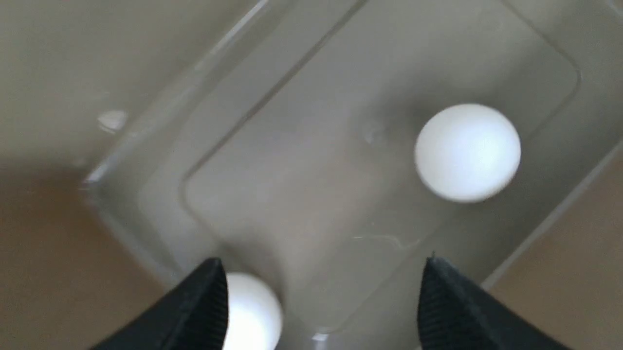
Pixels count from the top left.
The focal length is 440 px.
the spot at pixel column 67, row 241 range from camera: 17.9 centimeters.
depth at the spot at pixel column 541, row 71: 20.6 centimeters.
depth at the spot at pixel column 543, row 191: 20.1 centimeters.
